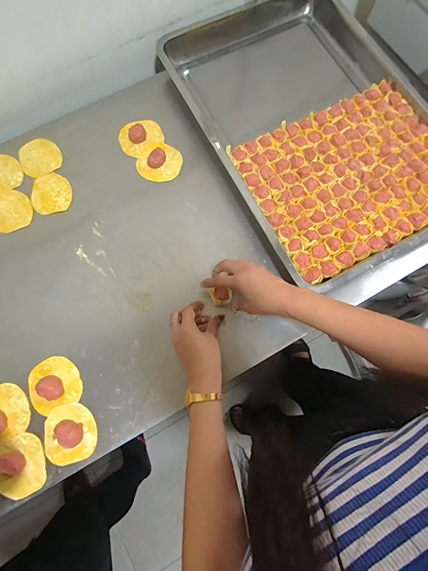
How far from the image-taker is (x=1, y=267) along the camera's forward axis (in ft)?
1.829

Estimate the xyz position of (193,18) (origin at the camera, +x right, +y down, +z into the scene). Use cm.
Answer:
(-4.1, -54.1, 65.0)

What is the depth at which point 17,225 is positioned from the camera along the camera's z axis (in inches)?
22.70

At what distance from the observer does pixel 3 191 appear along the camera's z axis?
0.591 metres

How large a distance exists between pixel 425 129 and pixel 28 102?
0.748 meters

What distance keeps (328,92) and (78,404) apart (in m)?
0.769

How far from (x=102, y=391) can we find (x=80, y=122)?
1.661 feet

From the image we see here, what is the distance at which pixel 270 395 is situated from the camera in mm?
1224

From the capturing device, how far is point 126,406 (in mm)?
500

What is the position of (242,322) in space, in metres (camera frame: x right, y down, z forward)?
(0.047, 0.061, 0.534)

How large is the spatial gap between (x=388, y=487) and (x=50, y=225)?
59.9 centimetres

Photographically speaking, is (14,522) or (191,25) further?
(14,522)

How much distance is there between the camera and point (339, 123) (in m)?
0.594

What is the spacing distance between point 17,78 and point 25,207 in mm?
236

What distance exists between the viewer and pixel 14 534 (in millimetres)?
1025

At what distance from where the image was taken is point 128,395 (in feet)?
1.645

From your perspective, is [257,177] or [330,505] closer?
[330,505]

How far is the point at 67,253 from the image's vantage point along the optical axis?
0.561m

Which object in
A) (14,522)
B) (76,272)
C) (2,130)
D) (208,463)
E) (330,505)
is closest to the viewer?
(330,505)

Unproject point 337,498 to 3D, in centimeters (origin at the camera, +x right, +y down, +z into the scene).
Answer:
(7.9, 13.6, 20.5)

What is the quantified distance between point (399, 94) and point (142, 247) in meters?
0.557

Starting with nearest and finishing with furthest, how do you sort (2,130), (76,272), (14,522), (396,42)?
(76,272) < (2,130) < (396,42) < (14,522)

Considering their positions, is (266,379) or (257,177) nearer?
(257,177)
